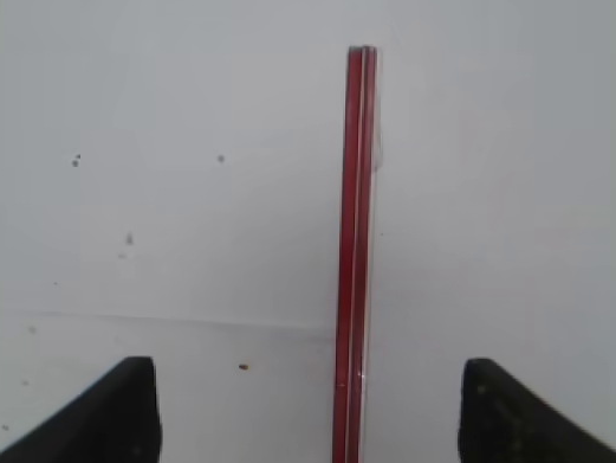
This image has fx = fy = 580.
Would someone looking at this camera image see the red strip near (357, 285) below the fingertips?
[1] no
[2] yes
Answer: [1] no
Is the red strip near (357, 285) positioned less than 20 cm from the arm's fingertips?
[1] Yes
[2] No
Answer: [1] Yes
